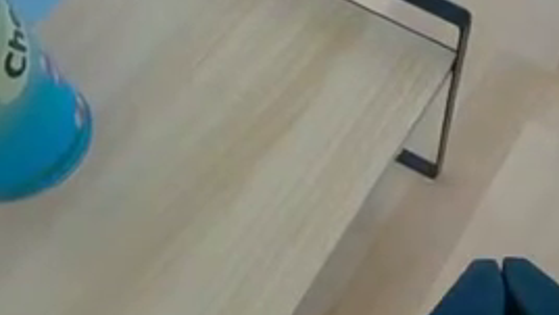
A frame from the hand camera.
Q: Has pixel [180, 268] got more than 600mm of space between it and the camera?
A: No.
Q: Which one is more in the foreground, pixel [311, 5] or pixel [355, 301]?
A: Pixel [311, 5].
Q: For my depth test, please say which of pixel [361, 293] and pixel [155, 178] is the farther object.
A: Pixel [361, 293].
